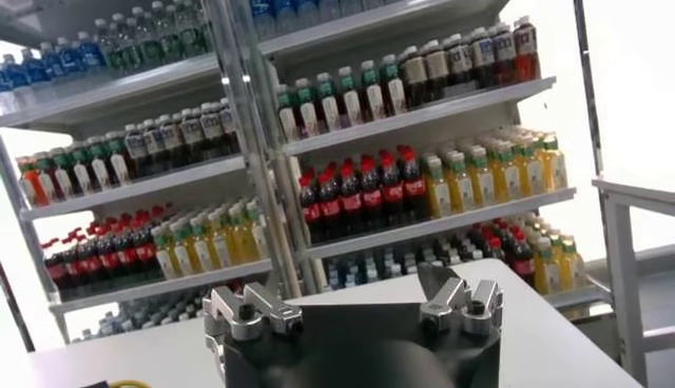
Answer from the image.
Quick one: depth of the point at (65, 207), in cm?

Around 123.1 cm.

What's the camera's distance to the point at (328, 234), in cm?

Around 119.4 cm.

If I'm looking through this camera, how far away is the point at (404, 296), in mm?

Around 563 mm.

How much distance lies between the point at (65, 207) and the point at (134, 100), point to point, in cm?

Around 45.3 cm.

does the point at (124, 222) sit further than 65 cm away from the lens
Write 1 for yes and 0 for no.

1

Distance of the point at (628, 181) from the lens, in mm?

Around 840 mm.

